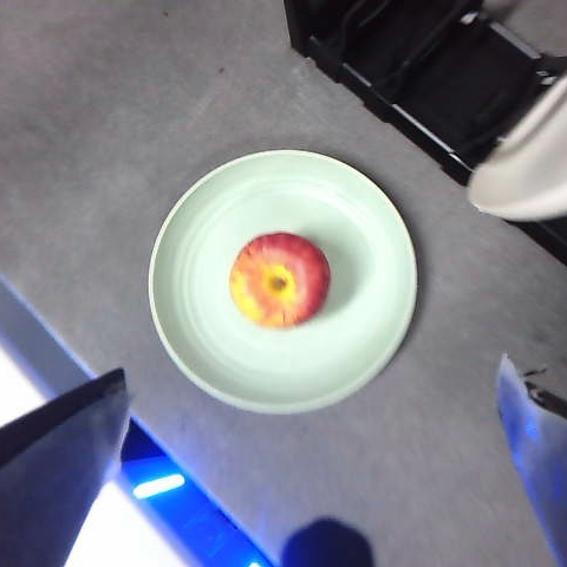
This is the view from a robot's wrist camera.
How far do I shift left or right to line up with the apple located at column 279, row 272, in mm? Left: 26 mm.
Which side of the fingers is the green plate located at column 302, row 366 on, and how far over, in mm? Left: 11 mm.
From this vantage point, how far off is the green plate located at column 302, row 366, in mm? About 401 mm.
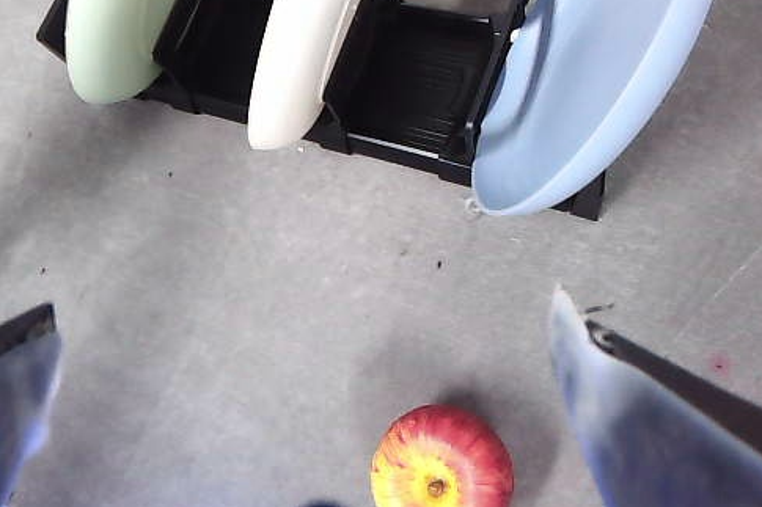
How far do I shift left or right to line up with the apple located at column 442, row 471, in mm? Right: 64 mm.
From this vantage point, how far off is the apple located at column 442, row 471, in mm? About 347 mm.
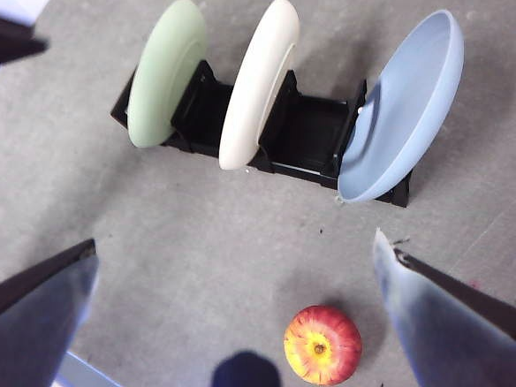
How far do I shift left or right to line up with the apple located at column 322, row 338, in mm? Right: 75 mm.
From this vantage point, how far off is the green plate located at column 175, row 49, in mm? About 459 mm.
